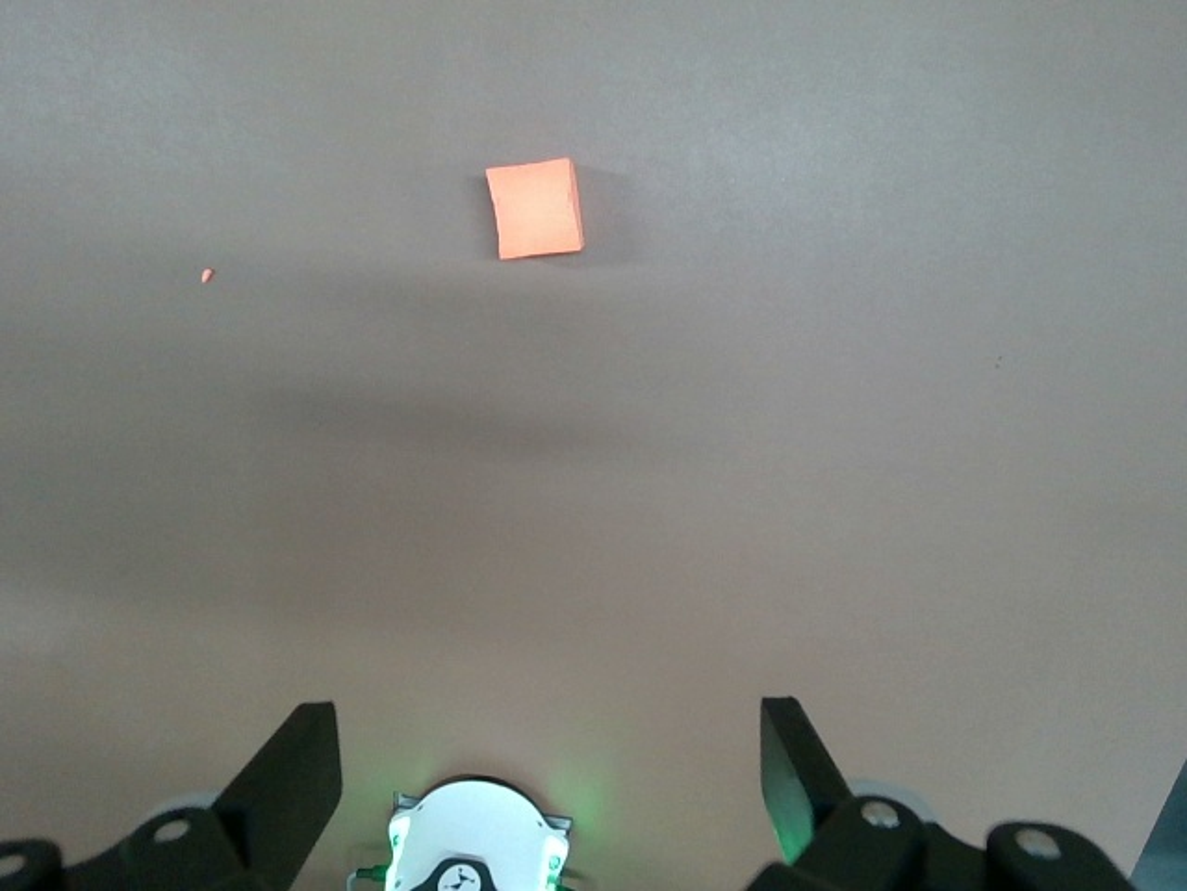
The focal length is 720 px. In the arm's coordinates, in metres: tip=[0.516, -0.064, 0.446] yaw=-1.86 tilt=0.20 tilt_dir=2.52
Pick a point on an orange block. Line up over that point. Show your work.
Orange block: pixel (538, 208)
Going straight down, the gripper lands at: (614, 356)
Error right in the picture ≈ -0.055 m
Error up in the picture ≈ 0.115 m
Picture right, in the arm's axes = (cos(yaw), sin(yaw)) = (cos(-1.86), sin(-1.86)) = (-0.285, -0.958)
Picture up, in the arm's axes = (-sin(yaw), cos(yaw)) = (0.958, -0.285)
Move = error right × picture right + error up × picture up = -0.055 × (-0.285, -0.958) + 0.115 × (0.958, -0.285) = (0.126, 0.020) m
Target = tip + move = (0.516, -0.064) + (0.126, 0.020) = (0.642, -0.044) m
Distance to move = √(0.126² + 0.020²) = 0.128 m
Lined up before moving (within 0.02 m)? 0.128 ≥ 0.02, so no
